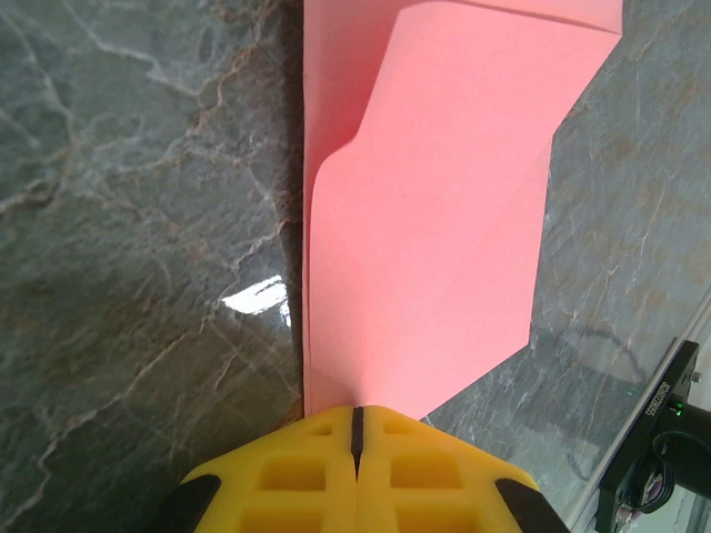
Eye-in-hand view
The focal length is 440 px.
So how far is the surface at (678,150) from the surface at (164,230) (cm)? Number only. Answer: 26.7
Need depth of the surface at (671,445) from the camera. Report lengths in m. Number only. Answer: 0.318
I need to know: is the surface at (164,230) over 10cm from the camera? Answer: No
